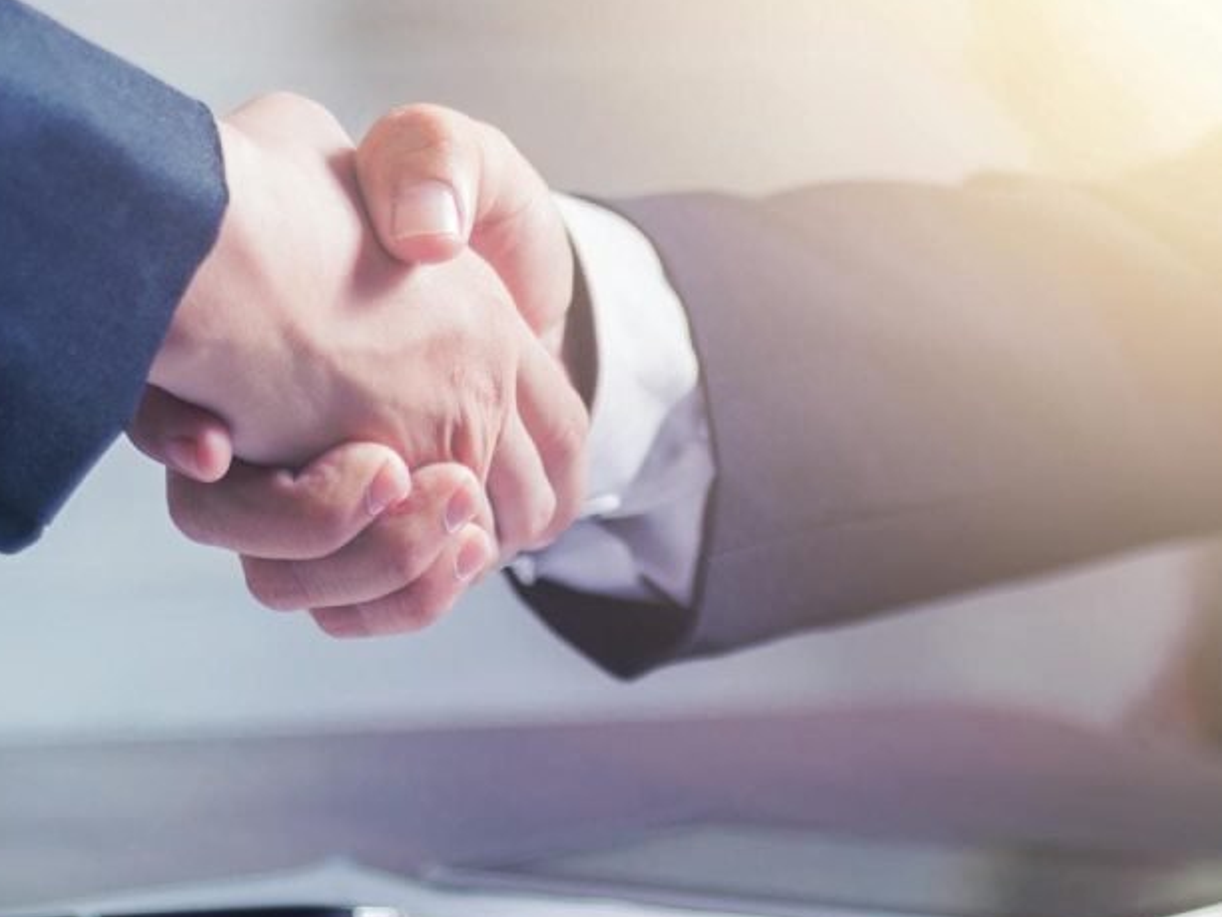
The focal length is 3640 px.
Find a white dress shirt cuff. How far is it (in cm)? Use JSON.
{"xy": [636, 429], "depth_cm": 101.9}
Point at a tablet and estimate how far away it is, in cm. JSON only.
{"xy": [945, 886], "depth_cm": 85.3}
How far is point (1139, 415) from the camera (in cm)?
114.1
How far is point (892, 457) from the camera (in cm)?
105.8
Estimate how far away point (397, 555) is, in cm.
89.0
